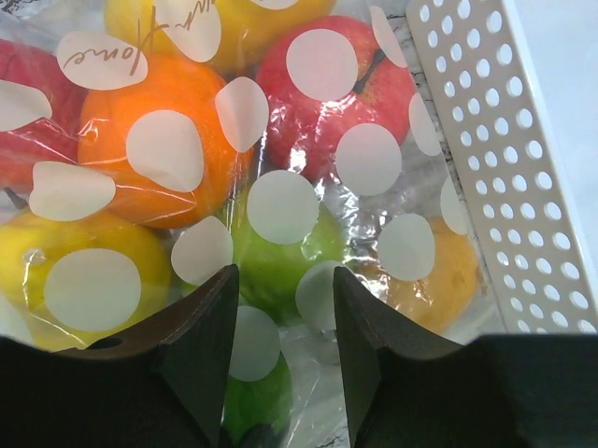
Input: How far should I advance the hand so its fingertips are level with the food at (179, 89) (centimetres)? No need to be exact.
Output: 5 cm.
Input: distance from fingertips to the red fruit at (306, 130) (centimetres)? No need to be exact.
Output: 6 cm.
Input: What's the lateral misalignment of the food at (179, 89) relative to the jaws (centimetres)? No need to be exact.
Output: Left: 4 cm.
